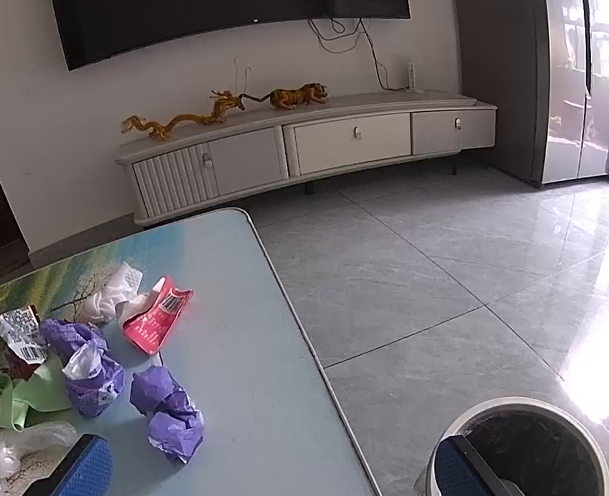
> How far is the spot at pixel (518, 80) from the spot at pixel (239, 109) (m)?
1.39 m
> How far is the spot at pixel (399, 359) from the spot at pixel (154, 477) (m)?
0.76 m
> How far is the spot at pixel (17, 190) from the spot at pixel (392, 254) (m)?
1.62 m
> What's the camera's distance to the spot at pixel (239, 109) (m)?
1.59 m
